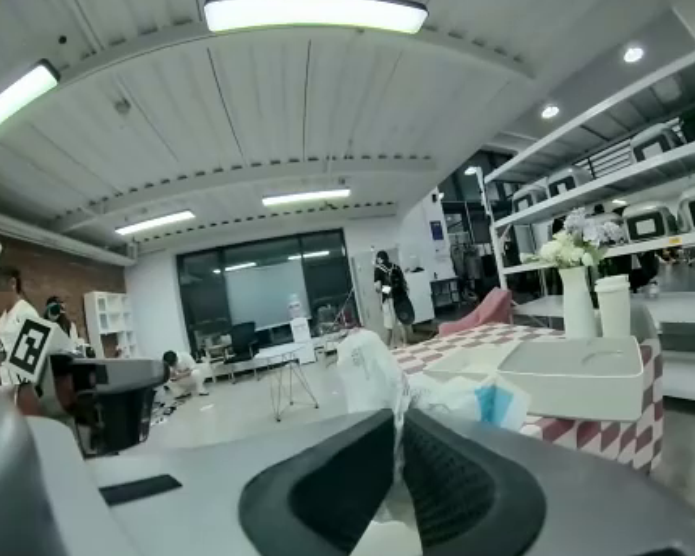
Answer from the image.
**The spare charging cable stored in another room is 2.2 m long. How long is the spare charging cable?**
2.2 m

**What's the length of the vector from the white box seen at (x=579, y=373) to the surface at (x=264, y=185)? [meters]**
4.19

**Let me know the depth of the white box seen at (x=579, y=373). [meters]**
0.26

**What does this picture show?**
A gripper holds a thin plastic bag near a checkered table in a large, bright room with shelves and a few people in the background.

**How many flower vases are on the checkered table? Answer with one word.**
One

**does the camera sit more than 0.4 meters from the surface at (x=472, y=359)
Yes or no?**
Yes.

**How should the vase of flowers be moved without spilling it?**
Grip its body gently, keep upright

